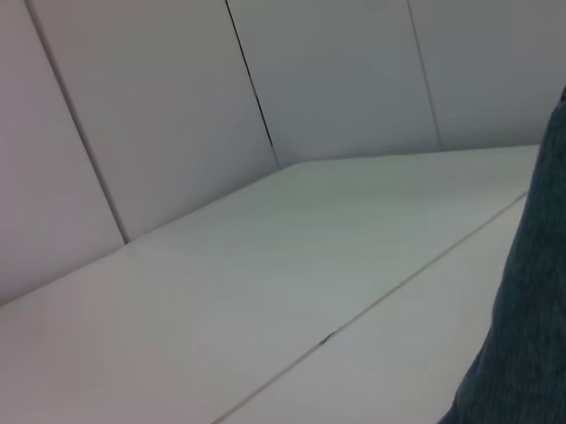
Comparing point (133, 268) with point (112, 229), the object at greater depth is point (112, 229).
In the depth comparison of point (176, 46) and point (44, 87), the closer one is point (44, 87).
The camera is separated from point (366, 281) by 502 millimetres.
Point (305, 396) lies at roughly 363 millimetres from the camera.
